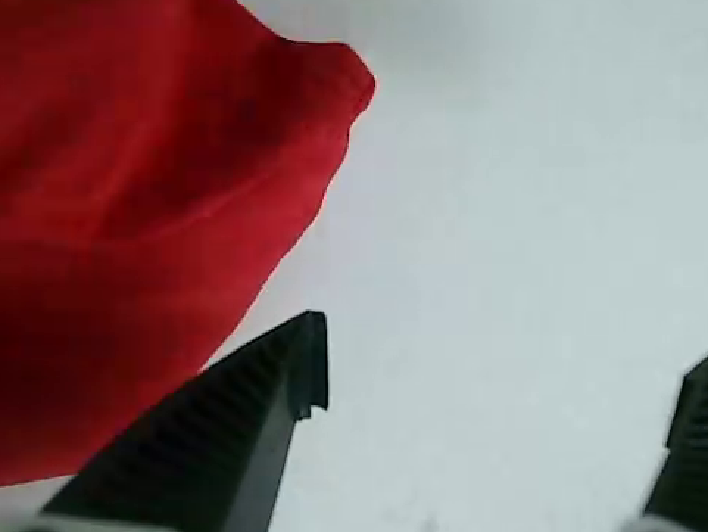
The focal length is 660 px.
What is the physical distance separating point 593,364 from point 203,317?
124 mm

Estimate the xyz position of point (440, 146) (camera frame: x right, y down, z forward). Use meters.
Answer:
(0.026, -0.036, 0.200)

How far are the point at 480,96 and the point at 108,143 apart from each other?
108mm

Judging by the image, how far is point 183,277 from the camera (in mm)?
190

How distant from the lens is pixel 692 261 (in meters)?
0.213

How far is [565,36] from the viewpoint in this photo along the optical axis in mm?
199

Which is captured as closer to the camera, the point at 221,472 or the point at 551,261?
the point at 221,472

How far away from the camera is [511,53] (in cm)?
19.8

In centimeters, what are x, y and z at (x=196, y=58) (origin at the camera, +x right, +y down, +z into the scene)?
(-4.5, -5.9, 18.8)

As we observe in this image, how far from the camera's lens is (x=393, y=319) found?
0.207m

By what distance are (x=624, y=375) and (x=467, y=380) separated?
52 mm

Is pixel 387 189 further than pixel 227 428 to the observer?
Yes

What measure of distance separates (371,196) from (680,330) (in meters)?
0.110

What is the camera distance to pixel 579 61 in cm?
20.1

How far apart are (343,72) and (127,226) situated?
7.5cm

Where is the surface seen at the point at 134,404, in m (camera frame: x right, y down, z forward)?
(-0.063, 0.040, 0.195)

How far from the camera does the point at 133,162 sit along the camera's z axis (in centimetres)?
18.6

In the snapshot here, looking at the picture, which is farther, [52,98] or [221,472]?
[52,98]

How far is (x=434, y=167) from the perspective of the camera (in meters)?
0.201

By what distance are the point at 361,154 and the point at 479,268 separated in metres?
0.051

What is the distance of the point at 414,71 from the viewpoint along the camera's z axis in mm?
196
